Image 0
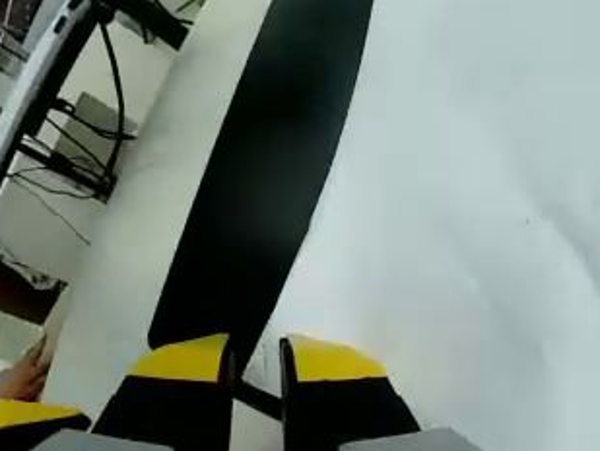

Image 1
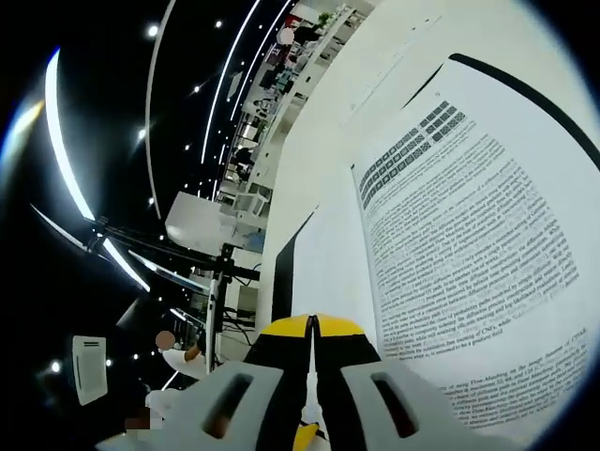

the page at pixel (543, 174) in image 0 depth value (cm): 11.0
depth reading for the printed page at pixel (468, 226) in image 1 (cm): 8.4
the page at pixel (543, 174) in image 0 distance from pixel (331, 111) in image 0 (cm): 11.2
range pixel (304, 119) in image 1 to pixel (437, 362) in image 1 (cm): 74.8
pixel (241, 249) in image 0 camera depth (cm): 20.2
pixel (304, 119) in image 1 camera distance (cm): 64.6
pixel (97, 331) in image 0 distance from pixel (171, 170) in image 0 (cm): 13.8
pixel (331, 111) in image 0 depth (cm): 19.5
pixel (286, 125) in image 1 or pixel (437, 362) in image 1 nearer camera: pixel (437, 362) in image 1
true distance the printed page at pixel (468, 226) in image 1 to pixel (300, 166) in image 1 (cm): 45.8
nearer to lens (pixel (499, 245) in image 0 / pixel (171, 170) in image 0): pixel (499, 245) in image 0
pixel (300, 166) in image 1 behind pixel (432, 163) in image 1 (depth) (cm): 37.9
